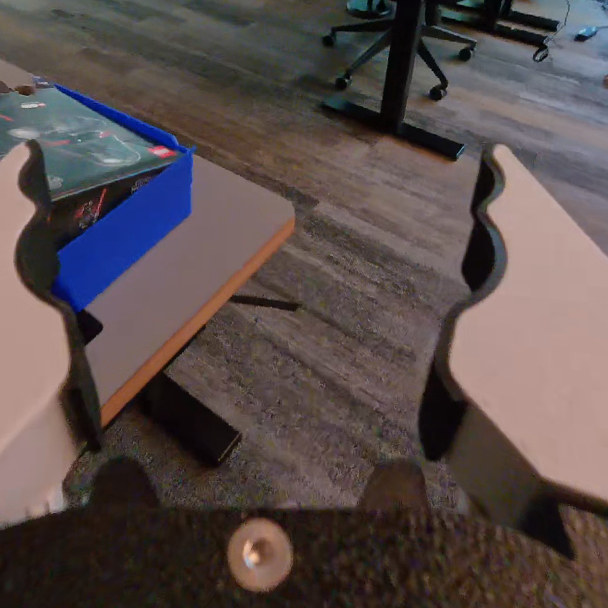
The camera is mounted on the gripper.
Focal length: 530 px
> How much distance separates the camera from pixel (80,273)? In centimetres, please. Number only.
52.8
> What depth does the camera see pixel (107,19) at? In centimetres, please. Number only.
247.2
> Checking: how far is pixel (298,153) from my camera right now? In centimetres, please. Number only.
187.7
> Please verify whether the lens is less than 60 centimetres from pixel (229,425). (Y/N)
N
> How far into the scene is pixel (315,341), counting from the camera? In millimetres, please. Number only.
1429
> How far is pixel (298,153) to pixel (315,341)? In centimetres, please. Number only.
78.3
